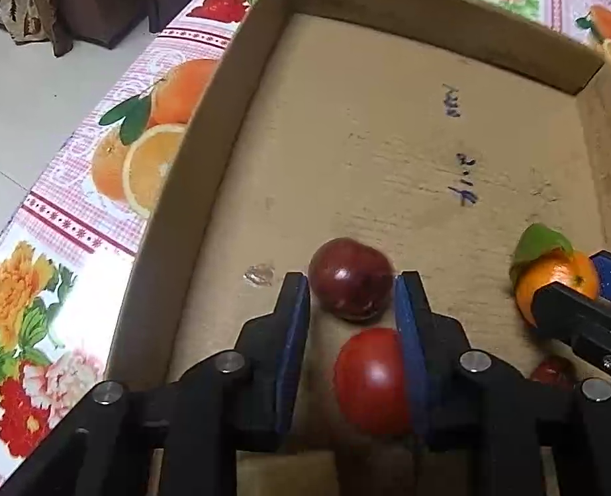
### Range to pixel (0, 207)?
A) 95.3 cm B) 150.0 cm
A

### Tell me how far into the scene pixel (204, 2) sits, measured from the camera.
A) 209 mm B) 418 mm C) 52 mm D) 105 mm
A

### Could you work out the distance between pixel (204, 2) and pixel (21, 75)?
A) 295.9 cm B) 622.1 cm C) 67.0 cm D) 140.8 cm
D

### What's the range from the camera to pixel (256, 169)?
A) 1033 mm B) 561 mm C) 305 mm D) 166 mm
D

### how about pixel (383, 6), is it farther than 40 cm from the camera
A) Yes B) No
B

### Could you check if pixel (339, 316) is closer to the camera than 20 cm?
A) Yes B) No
A

